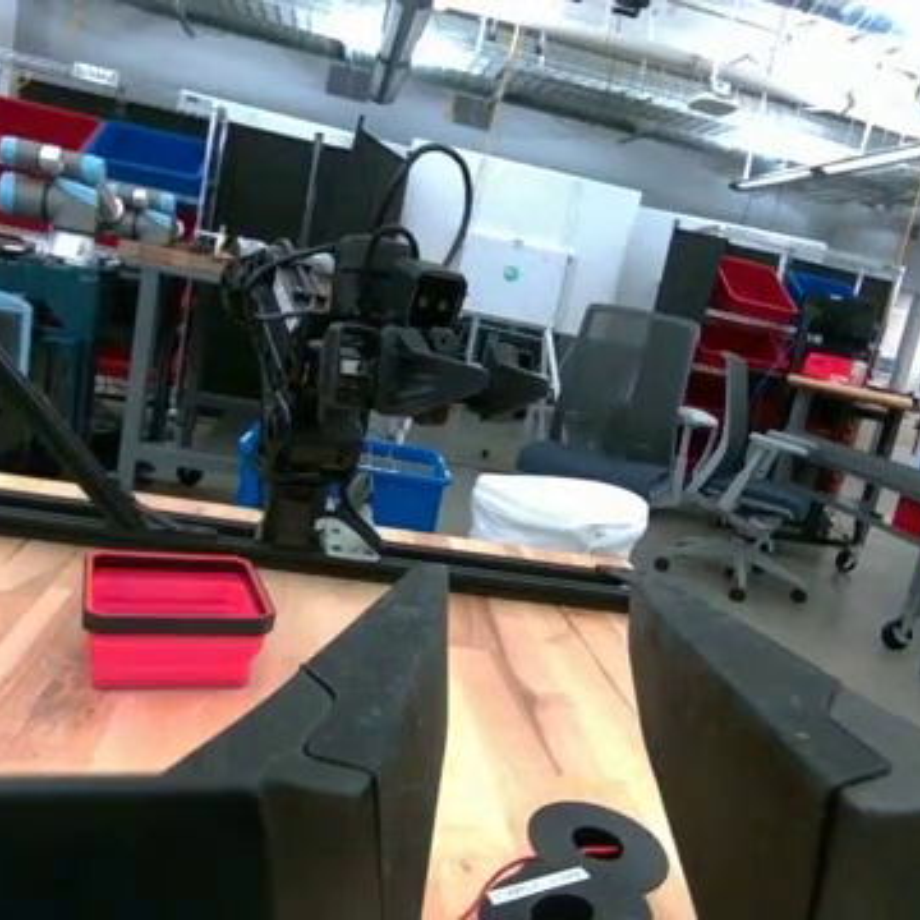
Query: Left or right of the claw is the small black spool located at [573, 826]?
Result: Right
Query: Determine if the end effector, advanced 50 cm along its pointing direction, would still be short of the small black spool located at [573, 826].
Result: No
